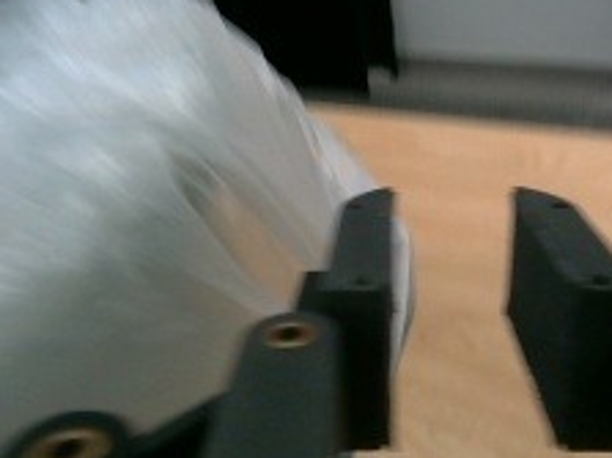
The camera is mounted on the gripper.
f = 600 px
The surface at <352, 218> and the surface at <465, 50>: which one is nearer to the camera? surface at <352, 218>
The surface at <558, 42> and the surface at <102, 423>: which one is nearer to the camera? surface at <102, 423>
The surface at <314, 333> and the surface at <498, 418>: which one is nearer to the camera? surface at <314, 333>
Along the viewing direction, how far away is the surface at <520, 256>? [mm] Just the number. 91
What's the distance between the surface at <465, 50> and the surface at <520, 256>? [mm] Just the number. 1844
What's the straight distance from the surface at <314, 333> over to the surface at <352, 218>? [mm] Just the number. 33
